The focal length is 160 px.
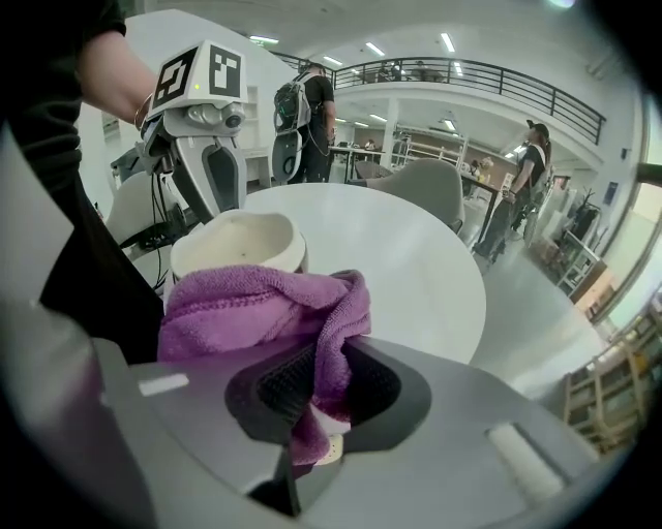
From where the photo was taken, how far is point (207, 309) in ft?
0.238

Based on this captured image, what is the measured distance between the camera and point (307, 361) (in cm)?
8.0

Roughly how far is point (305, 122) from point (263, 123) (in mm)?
1844

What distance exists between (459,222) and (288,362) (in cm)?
64.3

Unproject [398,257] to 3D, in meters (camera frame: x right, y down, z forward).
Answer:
(0.097, 0.002, 0.214)

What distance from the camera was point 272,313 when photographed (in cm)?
9.2

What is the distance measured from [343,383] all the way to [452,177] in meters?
0.800

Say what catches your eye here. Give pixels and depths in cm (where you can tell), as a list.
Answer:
- mug (239, 243)
- purple cloth (263, 301): 8.9 cm

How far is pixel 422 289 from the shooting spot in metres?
0.168

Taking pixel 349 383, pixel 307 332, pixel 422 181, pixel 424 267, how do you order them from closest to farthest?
1. pixel 349 383
2. pixel 307 332
3. pixel 424 267
4. pixel 422 181

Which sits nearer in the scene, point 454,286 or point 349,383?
point 349,383

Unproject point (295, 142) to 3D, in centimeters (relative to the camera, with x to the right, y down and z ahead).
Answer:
(-38.1, -121.6, 141.8)

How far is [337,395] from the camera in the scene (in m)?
0.076

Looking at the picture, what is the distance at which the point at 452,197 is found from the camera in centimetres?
51.7

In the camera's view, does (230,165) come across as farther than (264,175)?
No

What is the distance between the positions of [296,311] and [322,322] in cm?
1.9

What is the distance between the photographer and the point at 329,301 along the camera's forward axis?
0.333 ft

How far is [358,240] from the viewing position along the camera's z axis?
0.245 m
